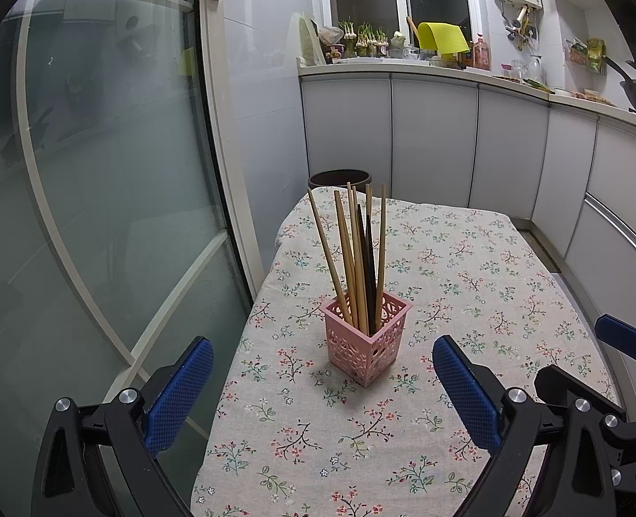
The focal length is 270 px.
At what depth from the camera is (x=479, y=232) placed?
59.4 centimetres

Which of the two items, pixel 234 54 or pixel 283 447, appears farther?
pixel 234 54

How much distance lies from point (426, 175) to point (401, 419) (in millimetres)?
1142

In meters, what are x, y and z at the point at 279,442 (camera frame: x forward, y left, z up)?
(0.255, 0.046, -0.208)

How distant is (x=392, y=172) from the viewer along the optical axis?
1196 millimetres

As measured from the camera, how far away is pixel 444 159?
3.593 feet

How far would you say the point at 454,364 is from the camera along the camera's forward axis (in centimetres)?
8.6

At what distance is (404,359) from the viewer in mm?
343

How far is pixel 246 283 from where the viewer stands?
0.48m

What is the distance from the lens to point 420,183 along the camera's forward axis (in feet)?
3.90

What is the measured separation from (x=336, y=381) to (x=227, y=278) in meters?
0.24

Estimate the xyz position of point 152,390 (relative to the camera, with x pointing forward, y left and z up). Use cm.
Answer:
(7.2, 5.7, -4.5)

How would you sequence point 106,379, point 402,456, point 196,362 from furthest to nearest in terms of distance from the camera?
point 402,456
point 106,379
point 196,362

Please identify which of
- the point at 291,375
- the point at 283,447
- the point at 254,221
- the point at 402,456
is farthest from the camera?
the point at 254,221

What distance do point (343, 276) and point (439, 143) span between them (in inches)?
36.74

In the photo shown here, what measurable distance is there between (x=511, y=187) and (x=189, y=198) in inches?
54.32

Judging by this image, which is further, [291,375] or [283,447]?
[291,375]

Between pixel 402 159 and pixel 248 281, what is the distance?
0.98 metres

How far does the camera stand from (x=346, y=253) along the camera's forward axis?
319mm

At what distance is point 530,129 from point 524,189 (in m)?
0.31

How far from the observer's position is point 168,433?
0.07 m

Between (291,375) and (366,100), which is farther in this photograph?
(366,100)

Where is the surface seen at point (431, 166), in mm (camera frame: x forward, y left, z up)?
(1129, -526, 428)
